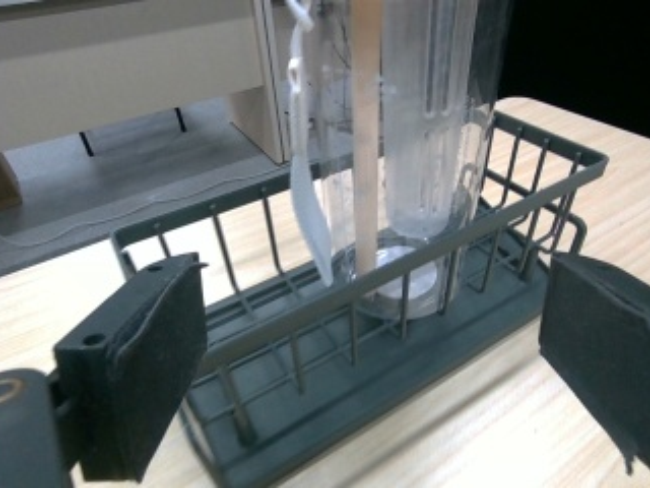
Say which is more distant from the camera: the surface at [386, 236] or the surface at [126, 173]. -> the surface at [126, 173]
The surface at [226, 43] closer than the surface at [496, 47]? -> no
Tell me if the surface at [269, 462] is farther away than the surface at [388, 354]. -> no
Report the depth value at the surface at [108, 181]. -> 1809 mm
